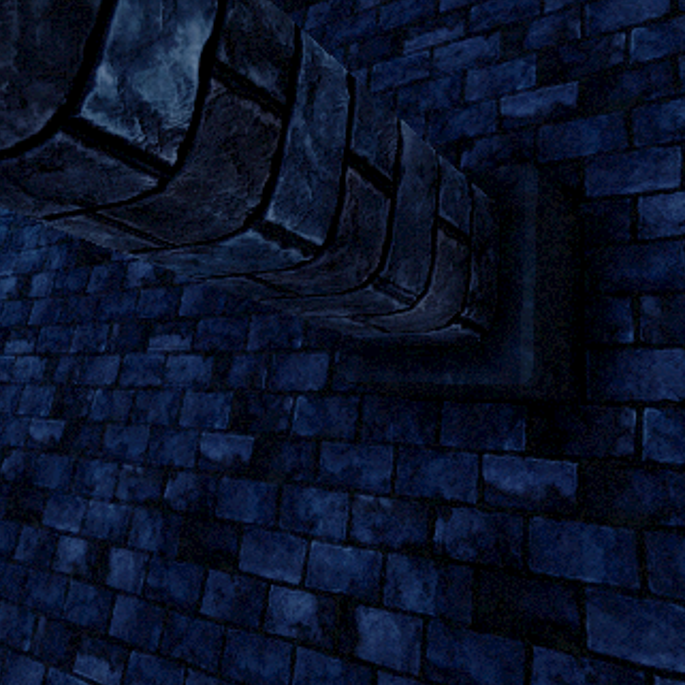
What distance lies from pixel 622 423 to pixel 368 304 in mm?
1092

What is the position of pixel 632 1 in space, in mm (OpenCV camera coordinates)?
(1203, -1404, 2534)

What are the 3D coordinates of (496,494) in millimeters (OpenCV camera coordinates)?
(553, 512, 2532)

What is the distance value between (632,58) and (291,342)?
195cm

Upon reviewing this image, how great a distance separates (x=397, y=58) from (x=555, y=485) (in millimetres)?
2141

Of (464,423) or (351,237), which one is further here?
(464,423)

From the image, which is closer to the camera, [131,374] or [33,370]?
[131,374]

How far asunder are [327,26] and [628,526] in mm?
2918

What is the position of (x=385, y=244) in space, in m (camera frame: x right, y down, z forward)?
(0.10, -0.24, 1.60)

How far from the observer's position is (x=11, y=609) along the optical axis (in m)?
4.08

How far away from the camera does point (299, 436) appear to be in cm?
313

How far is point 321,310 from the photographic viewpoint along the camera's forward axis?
1.88 metres

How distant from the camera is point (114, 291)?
425cm

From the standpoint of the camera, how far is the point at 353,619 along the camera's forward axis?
2.79 metres

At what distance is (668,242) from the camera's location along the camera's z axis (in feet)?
7.54

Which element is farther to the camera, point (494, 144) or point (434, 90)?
point (434, 90)

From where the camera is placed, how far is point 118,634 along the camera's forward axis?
11.6ft

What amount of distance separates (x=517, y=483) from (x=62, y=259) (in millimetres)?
3491

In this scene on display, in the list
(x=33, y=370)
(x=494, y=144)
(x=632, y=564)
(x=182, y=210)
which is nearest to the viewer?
(x=182, y=210)

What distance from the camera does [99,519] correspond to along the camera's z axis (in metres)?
3.82

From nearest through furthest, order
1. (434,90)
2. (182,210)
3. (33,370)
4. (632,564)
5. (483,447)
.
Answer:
(182,210) → (632,564) → (483,447) → (434,90) → (33,370)

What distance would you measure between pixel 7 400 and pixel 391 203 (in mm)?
3819

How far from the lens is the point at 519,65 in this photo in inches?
111
